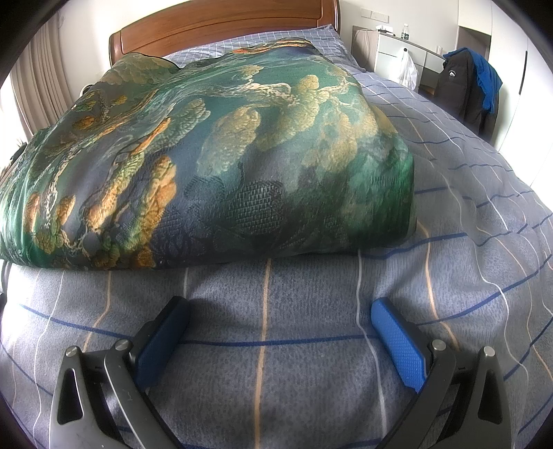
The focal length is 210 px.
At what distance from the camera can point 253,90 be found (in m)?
0.09

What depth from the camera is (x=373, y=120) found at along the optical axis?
0.251 ft

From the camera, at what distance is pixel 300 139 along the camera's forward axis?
74 millimetres

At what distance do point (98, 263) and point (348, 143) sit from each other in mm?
126

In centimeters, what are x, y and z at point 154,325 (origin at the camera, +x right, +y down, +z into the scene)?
(-5.2, 3.6, 7.1)

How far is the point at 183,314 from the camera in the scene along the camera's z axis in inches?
3.46

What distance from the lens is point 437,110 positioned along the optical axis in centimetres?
27.0

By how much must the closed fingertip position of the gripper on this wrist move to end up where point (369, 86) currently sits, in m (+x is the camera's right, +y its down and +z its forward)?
(0.182, -0.344, 0.194)

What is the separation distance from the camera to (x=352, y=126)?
7.5 cm

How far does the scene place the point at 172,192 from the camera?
7.0cm

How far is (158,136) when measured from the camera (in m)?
0.07

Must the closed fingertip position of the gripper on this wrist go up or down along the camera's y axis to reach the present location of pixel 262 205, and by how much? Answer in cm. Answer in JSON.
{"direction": "up", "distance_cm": 4.7}

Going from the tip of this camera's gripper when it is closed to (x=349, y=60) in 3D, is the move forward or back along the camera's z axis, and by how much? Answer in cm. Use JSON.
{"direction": "forward", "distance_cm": 65.3}

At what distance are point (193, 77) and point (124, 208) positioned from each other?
121 mm

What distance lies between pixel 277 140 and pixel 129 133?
8.0 cm

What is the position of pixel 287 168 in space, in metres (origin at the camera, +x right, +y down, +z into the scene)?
(0.003, -0.025, 0.073)

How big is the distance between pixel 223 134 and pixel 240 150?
1.1 centimetres

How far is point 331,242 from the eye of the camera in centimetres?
8.6

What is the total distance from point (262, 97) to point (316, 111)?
0.084 feet

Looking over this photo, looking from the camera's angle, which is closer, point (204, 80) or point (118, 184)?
point (118, 184)

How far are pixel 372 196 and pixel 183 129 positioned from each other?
8.3cm

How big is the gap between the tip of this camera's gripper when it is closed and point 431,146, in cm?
23.0

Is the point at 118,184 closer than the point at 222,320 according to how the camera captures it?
Yes

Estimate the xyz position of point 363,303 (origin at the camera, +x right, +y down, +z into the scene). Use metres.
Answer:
(0.042, 0.033, 0.097)
